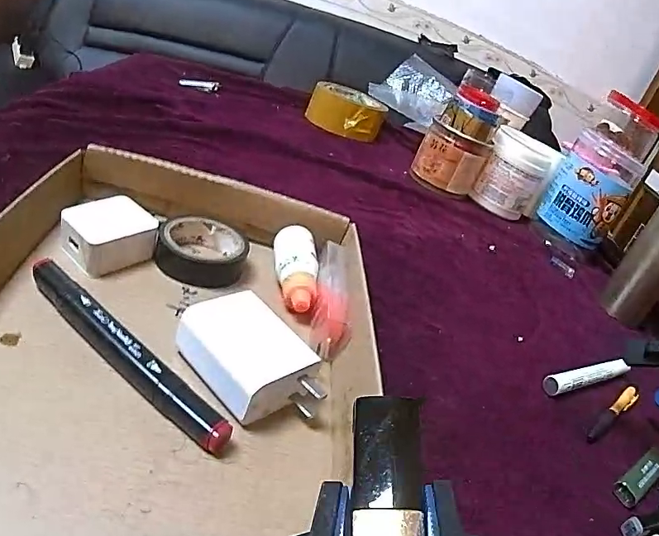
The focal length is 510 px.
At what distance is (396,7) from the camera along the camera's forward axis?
160.5 centimetres

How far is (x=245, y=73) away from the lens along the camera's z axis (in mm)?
1478

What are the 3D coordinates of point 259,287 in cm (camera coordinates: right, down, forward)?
(-4.3, 1.1, 30.7)

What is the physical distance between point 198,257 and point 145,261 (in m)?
0.04

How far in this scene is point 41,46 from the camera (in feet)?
4.30

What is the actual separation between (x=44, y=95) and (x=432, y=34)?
4.934 feet

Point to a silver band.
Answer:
(387, 523)

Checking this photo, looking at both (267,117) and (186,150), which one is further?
(267,117)

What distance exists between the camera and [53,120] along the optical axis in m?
0.41

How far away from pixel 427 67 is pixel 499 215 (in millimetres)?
1066

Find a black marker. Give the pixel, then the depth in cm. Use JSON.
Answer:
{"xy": [131, 357], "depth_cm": 20.6}

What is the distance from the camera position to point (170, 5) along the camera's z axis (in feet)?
4.50

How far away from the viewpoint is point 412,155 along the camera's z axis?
2.325ft

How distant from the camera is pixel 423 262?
16.94 inches

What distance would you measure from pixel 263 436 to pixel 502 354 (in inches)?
8.19

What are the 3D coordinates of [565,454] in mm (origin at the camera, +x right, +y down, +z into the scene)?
(150, 114, 280)

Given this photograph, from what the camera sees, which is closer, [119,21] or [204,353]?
[204,353]

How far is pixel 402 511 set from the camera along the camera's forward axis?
0.338ft

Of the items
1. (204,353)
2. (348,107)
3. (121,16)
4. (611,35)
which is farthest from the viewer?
(611,35)
